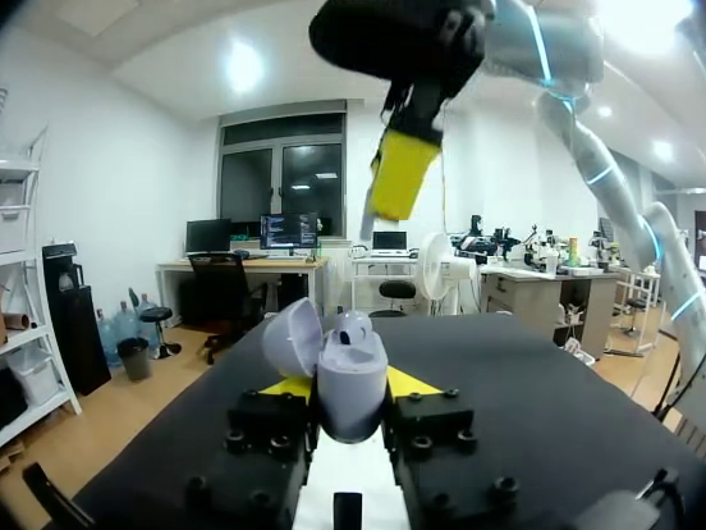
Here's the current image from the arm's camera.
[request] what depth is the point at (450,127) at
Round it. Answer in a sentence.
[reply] The z-distance from the camera to the point at (450,127) is 2.5 m.
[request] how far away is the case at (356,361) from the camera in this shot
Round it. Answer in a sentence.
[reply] The range from the camera to the case at (356,361) is 0.1 m.
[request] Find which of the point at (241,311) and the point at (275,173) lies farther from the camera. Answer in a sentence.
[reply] Out of the point at (241,311) and the point at (275,173), the one further from the camera is the point at (275,173).
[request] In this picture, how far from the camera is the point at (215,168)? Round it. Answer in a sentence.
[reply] From the look of it, the point at (215,168) is 3.0 m from the camera.
